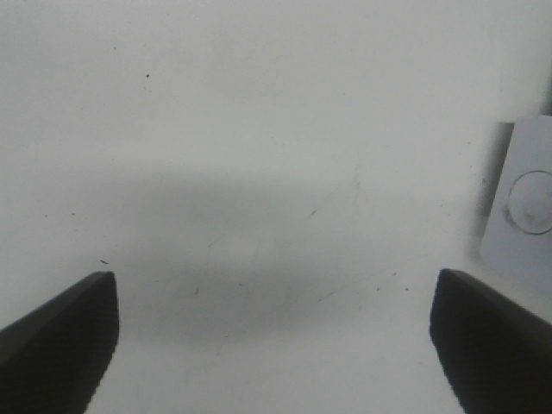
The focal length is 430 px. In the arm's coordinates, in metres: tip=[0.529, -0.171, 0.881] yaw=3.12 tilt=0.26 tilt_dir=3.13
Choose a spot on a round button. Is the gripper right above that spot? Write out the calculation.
Round button: at (530, 200)
Where the gripper would land: (209, 167)
Offset right in the image ≈ 0.177 m
Offset up in the image ≈ -0.020 m
Image right, in the arm's axes = (cos(yaw), sin(yaw)) = (cos(3.12), sin(3.12)) = (-1.000, 0.022)
Image up, in the arm's axes = (-sin(yaw), cos(yaw)) = (-0.022, -1.000)
Move = offset right × image right + offset up × image up = 0.177 × (-1.000, 0.022) + (-0.020) × (-0.022, -1.000) = (-0.177, 0.024) m
New position = tip + move = (0.529, -0.171) + (-0.177, 0.024) = (0.352, -0.147) m
Distance to move = √((-0.177)² + 0.024²) = 0.179 m
Lined up (within 0.02 m)? 0.179 ≥ 0.02, so no
